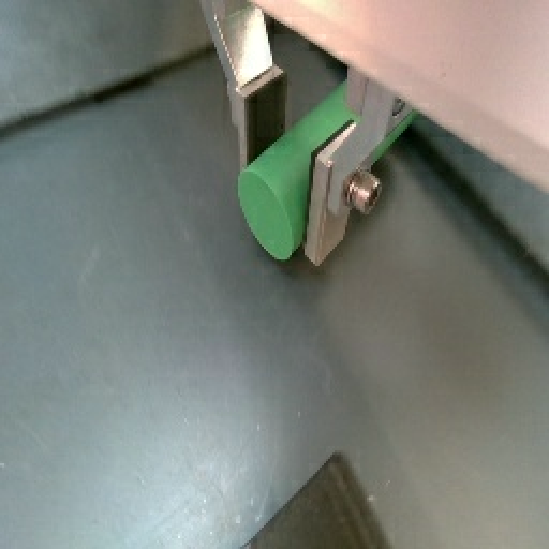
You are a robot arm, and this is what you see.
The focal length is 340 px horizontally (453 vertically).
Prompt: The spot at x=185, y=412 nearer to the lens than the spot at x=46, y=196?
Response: Yes

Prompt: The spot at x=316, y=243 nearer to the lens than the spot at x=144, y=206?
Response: Yes

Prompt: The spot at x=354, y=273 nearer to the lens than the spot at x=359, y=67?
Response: No

